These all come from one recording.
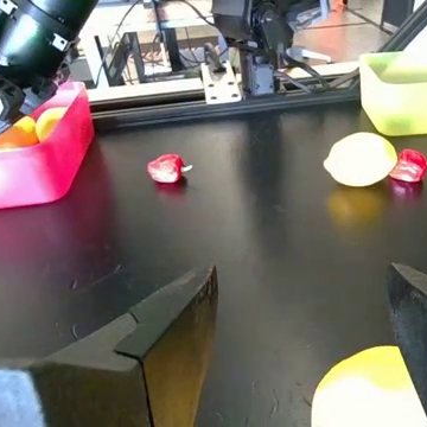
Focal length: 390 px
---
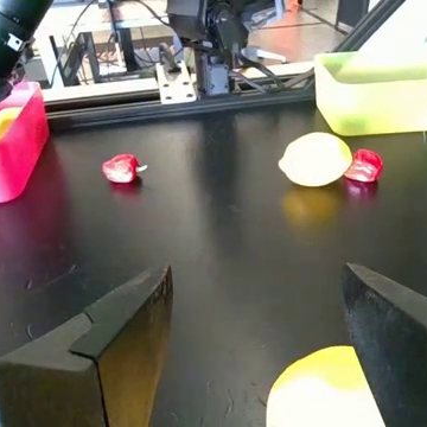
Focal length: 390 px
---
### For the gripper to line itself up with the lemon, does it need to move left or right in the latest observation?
right

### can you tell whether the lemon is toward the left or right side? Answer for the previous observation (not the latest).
right

